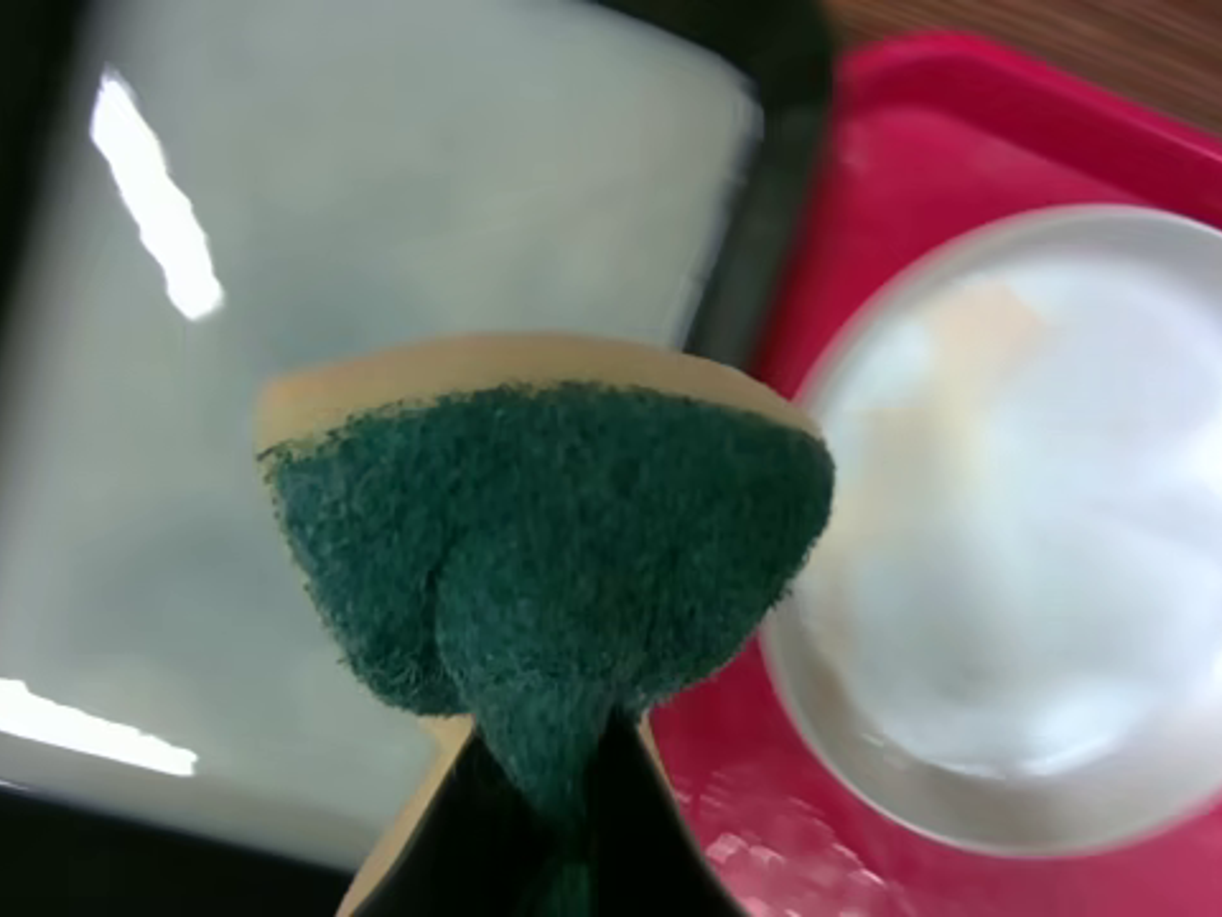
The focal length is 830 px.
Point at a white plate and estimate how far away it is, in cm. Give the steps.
Location: (1085, 403)
Edge pixels: (1027, 851), (1124, 206)
Size in the image = sqrt((1124 - 1027)**2 + (851 - 206)**2) = 652 px
True size ~ 19.8 cm
Depth = focal length * true size / size in the image = 830 * 19.8 / 652 = 25.2 cm
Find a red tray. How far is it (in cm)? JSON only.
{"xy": [978, 138], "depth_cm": 23.0}
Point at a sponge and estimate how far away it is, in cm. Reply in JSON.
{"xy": [548, 492], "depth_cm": 7.8}
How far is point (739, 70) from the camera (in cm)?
22.0
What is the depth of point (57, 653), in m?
0.227
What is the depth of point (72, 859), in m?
0.224
